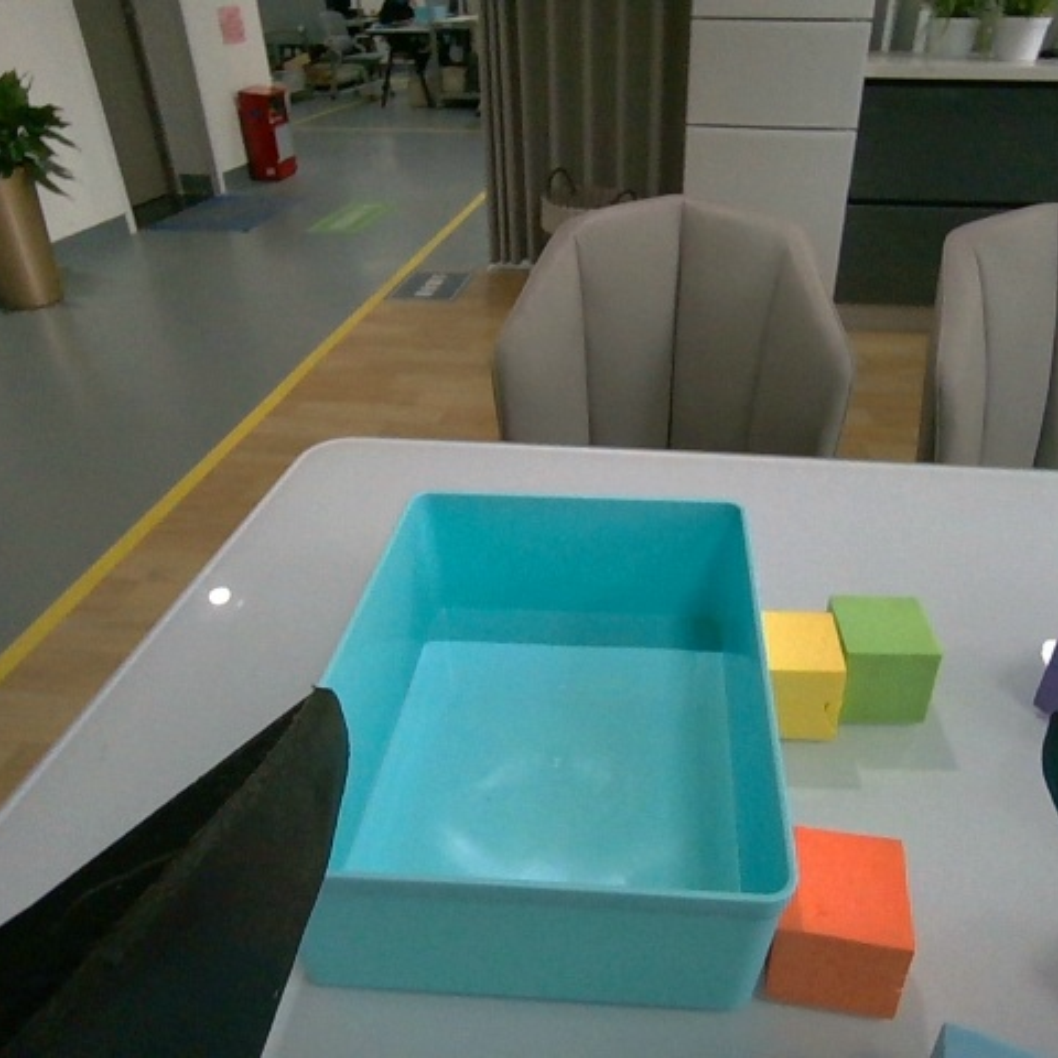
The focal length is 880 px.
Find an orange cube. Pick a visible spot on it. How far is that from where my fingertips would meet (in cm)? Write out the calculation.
Where the fingertips would meet: pixel (686, 727), depth ≈ 10.2 cm
Orange cube: pixel (843, 948), depth ≈ 39.4 cm
Ahead = object depth - fingertip depth = 39.4 - 10.2 = 29.2 cm
Right of the fingertips ≈ 9.6 cm
Down from the fingertips ≈ 16.2 cm
Straight-line distance = sqrt(ahead^2 + right^2 + down^2) = sqrt(29.2^2 + 9.6^2 + 16.2^2) = 34.7 cm
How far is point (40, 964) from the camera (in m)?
0.061
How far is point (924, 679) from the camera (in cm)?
56.2
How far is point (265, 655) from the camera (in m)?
0.650
